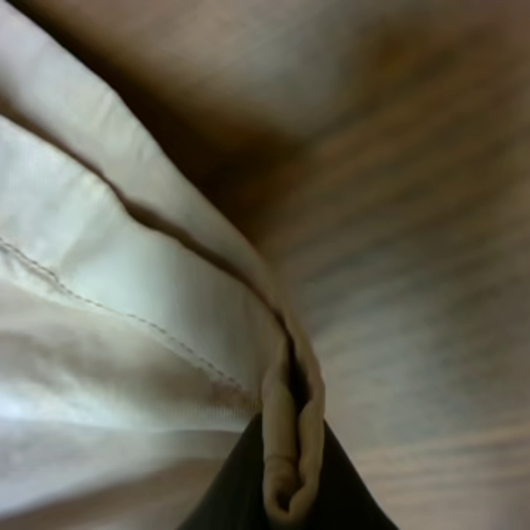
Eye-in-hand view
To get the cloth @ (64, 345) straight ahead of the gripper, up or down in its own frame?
down
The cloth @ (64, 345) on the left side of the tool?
yes
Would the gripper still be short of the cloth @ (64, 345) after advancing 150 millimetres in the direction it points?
no
